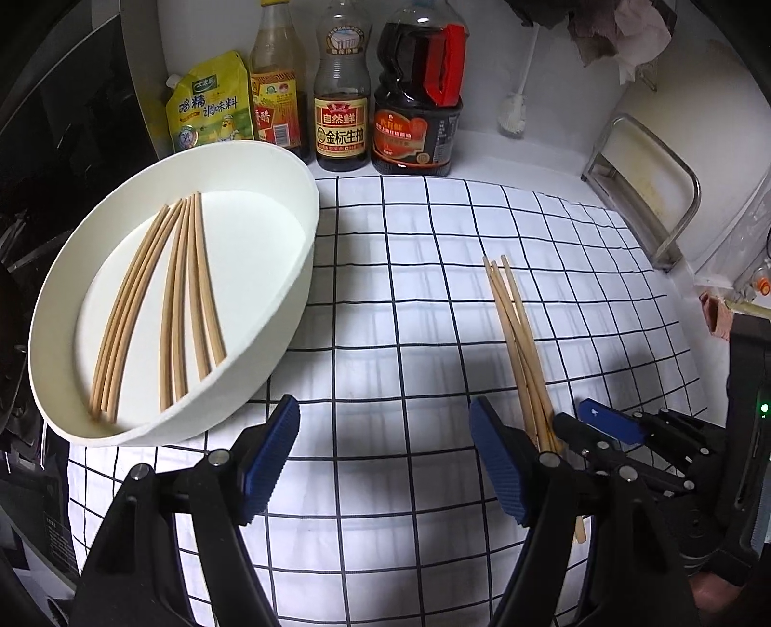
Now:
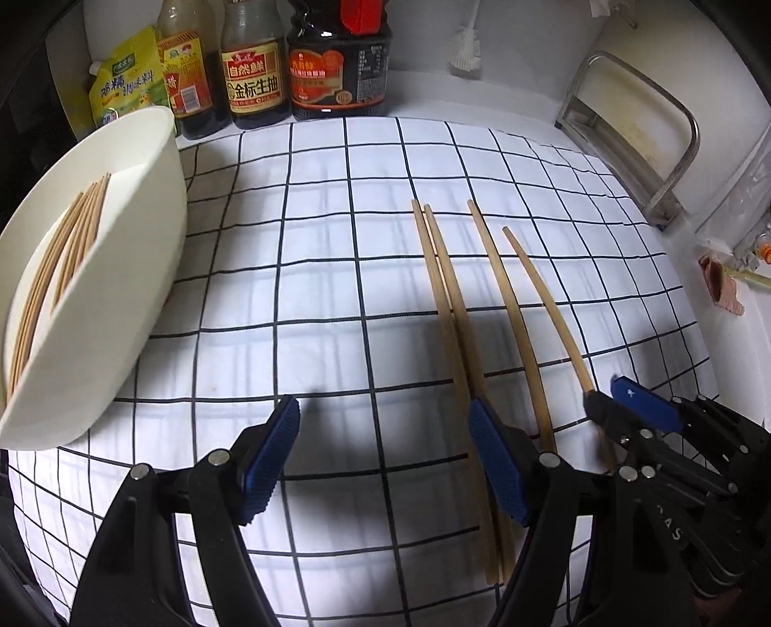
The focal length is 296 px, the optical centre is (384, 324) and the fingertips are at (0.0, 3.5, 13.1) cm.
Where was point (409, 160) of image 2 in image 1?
[477, 221]
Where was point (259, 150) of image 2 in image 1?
[356, 197]
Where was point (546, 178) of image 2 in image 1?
[576, 235]
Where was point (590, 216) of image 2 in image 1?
[607, 267]
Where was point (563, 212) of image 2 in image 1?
[587, 265]
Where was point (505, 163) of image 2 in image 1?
[546, 224]
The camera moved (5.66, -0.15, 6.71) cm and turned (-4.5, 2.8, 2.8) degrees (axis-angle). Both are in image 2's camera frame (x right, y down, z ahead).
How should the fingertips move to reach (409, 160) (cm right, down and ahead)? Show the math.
Match in image 1: (477, 221)
Lens distortion: too large to triangulate
Depth ≈ 21.4 cm
Right of the camera ≈ 2.0 cm
Down from the camera ≈ -13.3 cm
From the fingertips = (right, down, depth) - fingertips = (2.0, -13.3, 21.4) - (0.0, 3.5, 13.1) = (2.0, -16.8, 8.3) cm
Is that point where the fingertips would close? no
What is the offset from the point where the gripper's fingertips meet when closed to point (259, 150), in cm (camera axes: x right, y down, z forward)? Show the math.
Match in image 1: (356, 197)
Lens distortion: too large to triangulate
Depth ≈ 20.5 cm
Right of the camera ≈ -10.7 cm
Down from the camera ≈ -14.8 cm
From the fingertips = (right, down, depth) - fingertips = (-10.7, -14.8, 20.5) - (0.0, 3.5, 13.1) = (-10.7, -18.3, 7.4) cm
Is that point where the fingertips would close? no
